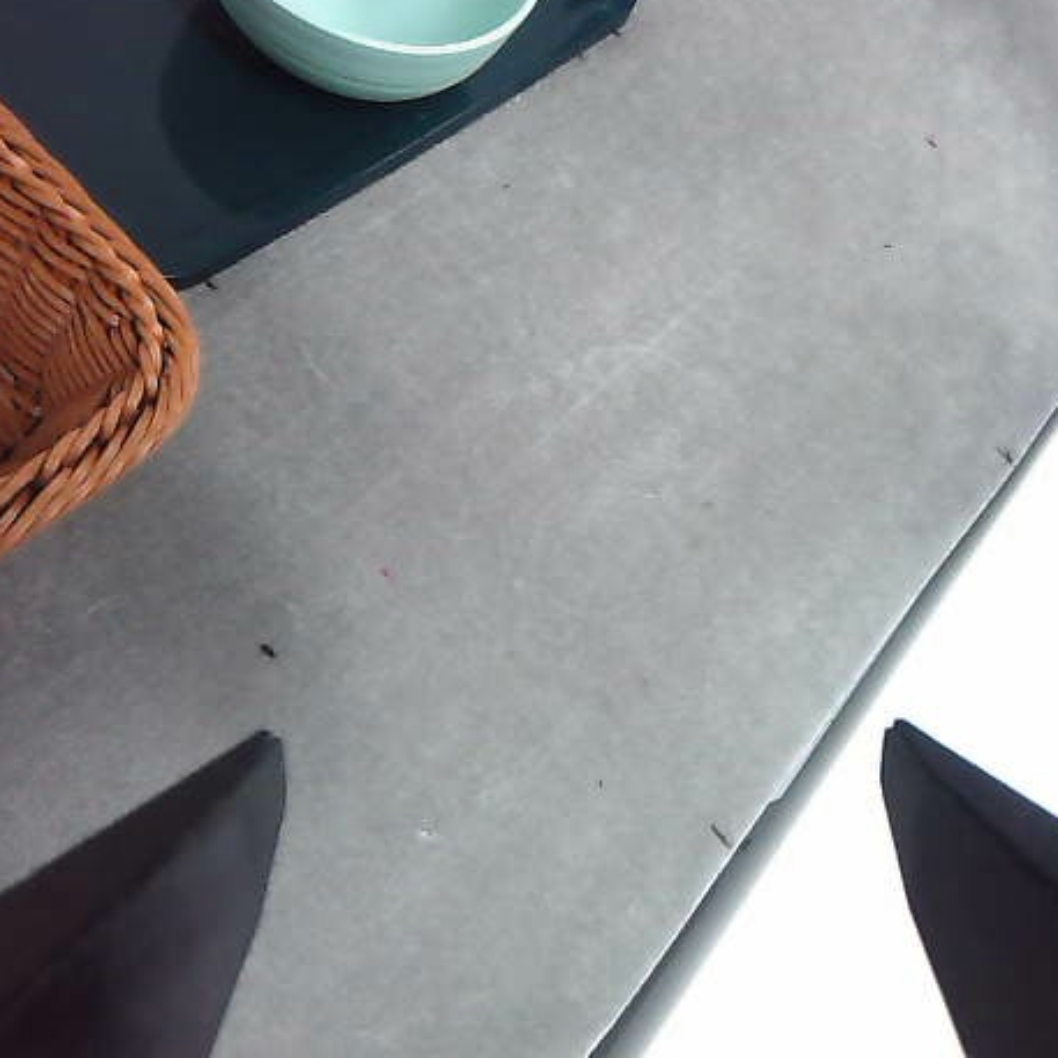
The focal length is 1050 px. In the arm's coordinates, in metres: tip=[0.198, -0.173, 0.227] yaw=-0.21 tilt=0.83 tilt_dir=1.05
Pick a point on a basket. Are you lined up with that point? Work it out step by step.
Basket: pixel (17, 350)
Spot straight below the gripper: (360, 890)
Offset right in the image ≈ -0.111 m
Offset up in the image ≈ 0.138 m
Image right, in the arm's axes = (cos(yaw), sin(yaw)) = (cos(-0.21), sin(-0.21)) = (0.978, -0.208)
Image up, in the arm's axes = (-sin(yaw), cos(yaw)) = (0.208, 0.978)
Move = offset right · image right + offset up · image up = -0.111 · (0.978, -0.208) + 0.138 · (0.208, 0.978) = (-0.080, 0.158) m
Target = tip + move = (0.198, -0.173) + (-0.080, 0.158) = (0.118, -0.015) m
Length of the move = √((-0.080)² + 0.158²) = 0.177 m
Lined up (within 0.02 m)? 0.177 ≥ 0.02, so no
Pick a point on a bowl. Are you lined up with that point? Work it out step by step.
Bowl: pixel (366, 3)
Spot straight below the gripper: (360, 890)
Offset right in the image ≈ -0.028 m
Offset up in the image ≈ 0.314 m
Image right, in the arm's axes = (cos(yaw), sin(yaw)) = (cos(-0.21), sin(-0.21)) = (0.978, -0.208)
Image up, in the arm's axes = (-sin(yaw), cos(yaw)) = (0.208, 0.978)
Move = offset right · image right + offset up · image up = -0.028 · (0.978, -0.208) + 0.314 · (0.208, 0.978) = (0.038, 0.313) m
Target = tip + move = (0.198, -0.173) + (0.038, 0.313) = (0.236, 0.140) m
Length of the move = √(0.038² + 0.313²) = 0.315 m
Lined up (within 0.02 m)? 0.315 ≥ 0.02, so no
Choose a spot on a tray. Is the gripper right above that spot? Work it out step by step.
Tray: pixel (109, 45)
Spot straight below the gripper: (360, 890)
Offset right in the image ≈ -0.109 m
Offset up in the image ≈ 0.262 m
Image right, in the arm's axes = (cos(yaw), sin(yaw)) = (cos(-0.21), sin(-0.21)) = (0.978, -0.208)
Image up, in the arm's axes = (-sin(yaw), cos(yaw)) = (0.208, 0.978)
Move = offset right · image right + offset up · image up = -0.109 · (0.978, -0.208) + 0.262 · (0.208, 0.978) = (-0.052, 0.279) m
Target = tip + move = (0.198, -0.173) + (-0.052, 0.279) = (0.146, 0.106) m
Length of the move = √((-0.052)² + 0.279²) = 0.284 m
Lined up (within 0.02 m)? 0.284 ≥ 0.02, so no
